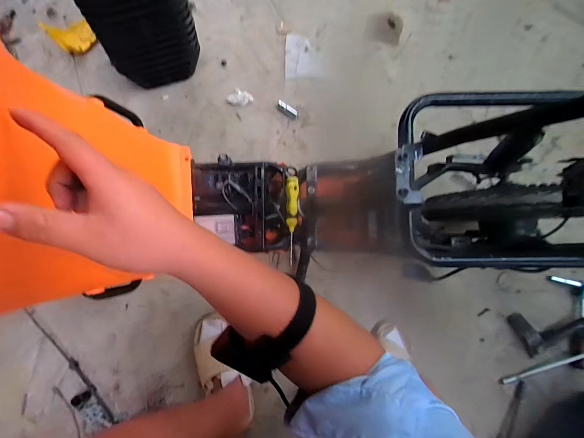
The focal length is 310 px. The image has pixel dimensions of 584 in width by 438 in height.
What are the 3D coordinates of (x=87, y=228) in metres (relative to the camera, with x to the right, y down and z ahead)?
(-0.143, 0.006, 0.216)

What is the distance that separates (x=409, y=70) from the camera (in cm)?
108.4

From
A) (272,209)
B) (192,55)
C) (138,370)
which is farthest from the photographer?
(192,55)

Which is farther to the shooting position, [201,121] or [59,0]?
[59,0]

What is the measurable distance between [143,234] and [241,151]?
0.849 metres

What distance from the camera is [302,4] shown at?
1.263 metres

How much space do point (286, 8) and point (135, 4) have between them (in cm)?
66.8

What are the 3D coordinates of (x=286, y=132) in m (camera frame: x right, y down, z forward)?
(-0.018, -0.300, 1.063)

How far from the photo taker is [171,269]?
0.796 ft

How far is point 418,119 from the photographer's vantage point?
0.608 m

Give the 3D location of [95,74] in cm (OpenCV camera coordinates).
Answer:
(-70.5, -51.9, 110.7)

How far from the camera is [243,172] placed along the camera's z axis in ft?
2.463

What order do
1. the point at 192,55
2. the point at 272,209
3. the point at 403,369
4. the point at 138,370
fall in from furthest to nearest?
the point at 192,55 → the point at 138,370 → the point at 272,209 → the point at 403,369

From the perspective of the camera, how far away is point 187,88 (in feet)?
3.624

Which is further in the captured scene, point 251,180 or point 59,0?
point 59,0

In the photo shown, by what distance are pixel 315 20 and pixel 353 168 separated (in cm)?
84.2

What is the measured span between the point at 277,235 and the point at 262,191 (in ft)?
0.488

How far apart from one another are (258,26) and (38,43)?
811mm

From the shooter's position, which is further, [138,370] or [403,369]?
[138,370]

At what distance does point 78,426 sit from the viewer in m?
0.783

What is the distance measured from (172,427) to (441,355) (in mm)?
818

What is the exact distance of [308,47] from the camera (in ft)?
3.876

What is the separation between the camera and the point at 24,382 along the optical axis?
2.645ft
